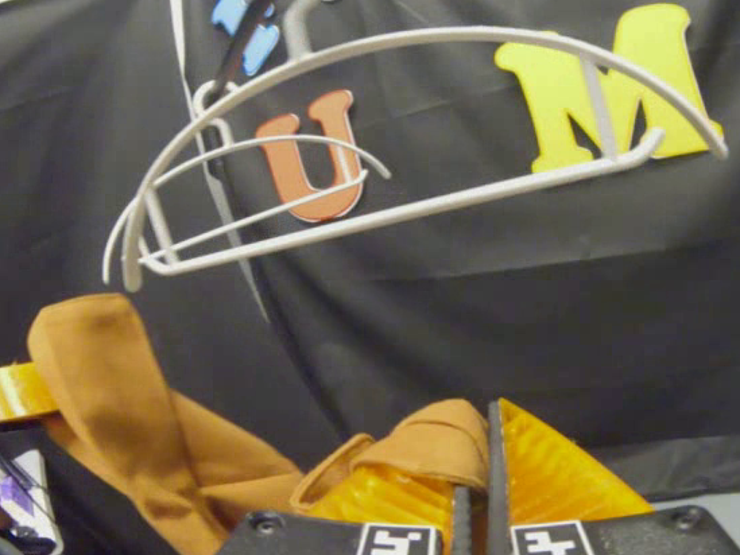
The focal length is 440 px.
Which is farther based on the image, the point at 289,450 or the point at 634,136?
the point at 289,450

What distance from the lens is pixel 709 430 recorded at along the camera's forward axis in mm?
767

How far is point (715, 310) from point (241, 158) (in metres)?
1.15

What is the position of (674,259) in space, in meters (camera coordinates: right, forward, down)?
(0.533, 0.631, -0.026)

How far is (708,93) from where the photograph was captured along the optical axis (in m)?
0.48

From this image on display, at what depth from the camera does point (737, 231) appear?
54.5 cm

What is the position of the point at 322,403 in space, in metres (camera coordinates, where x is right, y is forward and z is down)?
(-0.158, 1.267, 0.430)

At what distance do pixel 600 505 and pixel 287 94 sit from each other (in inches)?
40.25

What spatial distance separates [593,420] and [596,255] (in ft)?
1.60

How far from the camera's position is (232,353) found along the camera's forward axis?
108.6 centimetres

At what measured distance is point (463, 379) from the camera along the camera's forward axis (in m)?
0.98

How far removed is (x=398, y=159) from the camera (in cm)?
82.8

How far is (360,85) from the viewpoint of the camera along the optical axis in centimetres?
80.9

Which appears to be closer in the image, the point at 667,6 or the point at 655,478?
the point at 667,6

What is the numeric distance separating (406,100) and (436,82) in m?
0.07

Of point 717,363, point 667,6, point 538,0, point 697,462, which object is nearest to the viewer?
point 667,6

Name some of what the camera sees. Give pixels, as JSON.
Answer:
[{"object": "garment", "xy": [148, 415]}]

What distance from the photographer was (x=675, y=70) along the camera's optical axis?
19.32 inches
